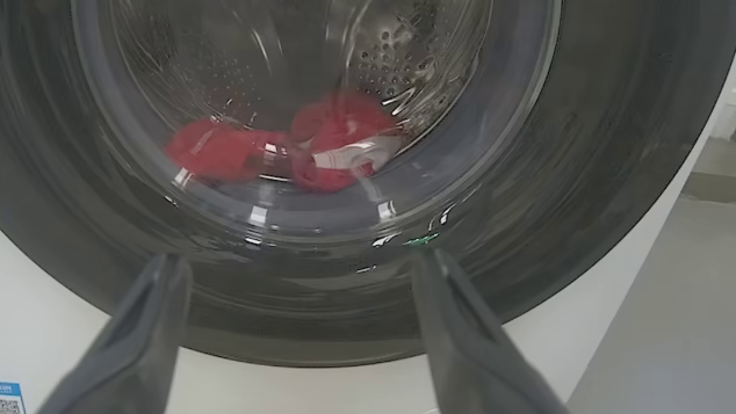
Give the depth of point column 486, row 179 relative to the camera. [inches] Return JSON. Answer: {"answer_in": 16.3}
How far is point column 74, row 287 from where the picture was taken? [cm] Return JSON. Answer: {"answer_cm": 38.1}
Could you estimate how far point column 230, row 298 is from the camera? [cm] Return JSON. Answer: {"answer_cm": 40.5}
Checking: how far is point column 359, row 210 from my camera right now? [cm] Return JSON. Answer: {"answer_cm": 44.6}
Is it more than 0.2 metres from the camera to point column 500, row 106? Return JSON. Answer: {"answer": true}
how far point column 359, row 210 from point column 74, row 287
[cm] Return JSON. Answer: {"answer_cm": 21.5}
